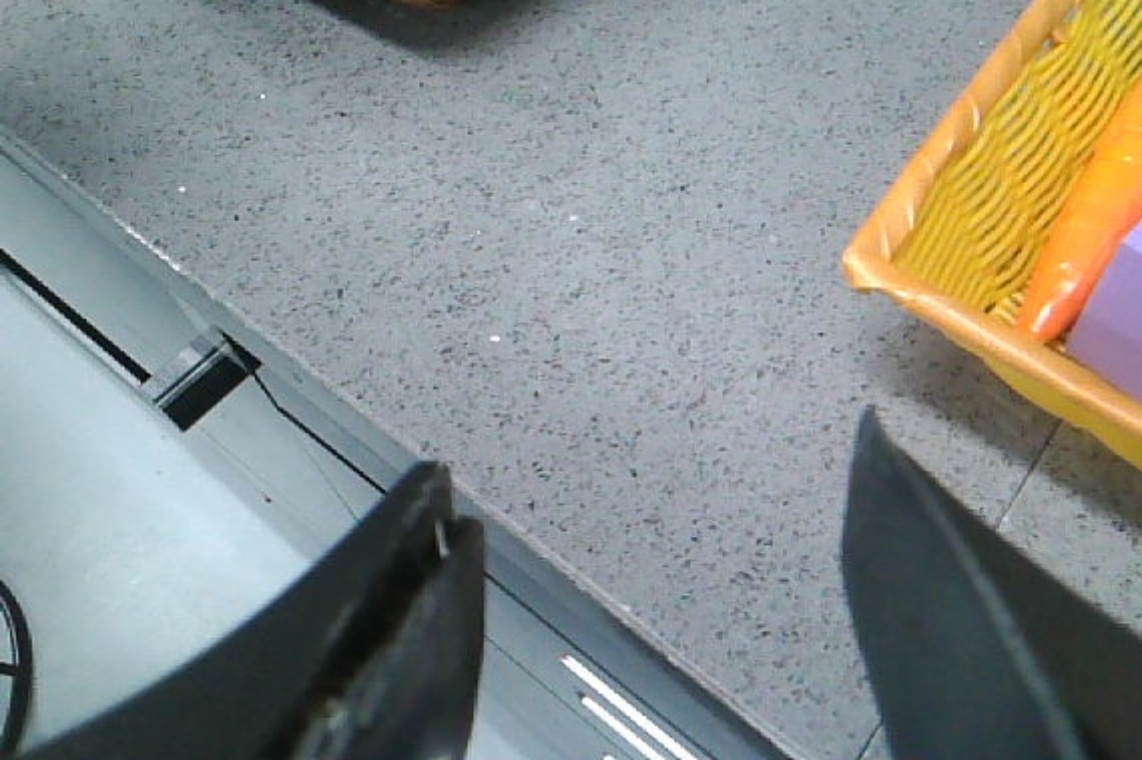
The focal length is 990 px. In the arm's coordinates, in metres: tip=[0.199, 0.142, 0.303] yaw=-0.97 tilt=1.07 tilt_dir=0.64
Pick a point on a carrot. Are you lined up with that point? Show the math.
Carrot: at (1124, 177)
Where the gripper would land if lowered straight down: below the image
Offset right in the image ~ 0.154 m
Offset up in the image ~ 0.193 m
Image right, in the arm's axes = (cos(yaw), sin(yaw)) = (cos(-0.97), sin(-0.97)) = (0.565, -0.825)
Image up, in the arm's axes = (-sin(yaw), cos(yaw)) = (0.825, 0.565)
Move = offset right * image right + offset up * image up = 0.154 * (0.565, -0.825) + 0.193 * (0.825, 0.565) = (0.246, -0.018) m
Target = tip + move = (0.199, 0.142) + (0.246, -0.018) = (0.445, 0.124) m
Length of the move = sqrt(0.246**2 + (-0.018)**2) = 0.247 m
Lined up (within 0.02 m)? 0.247 >= 0.02, so no
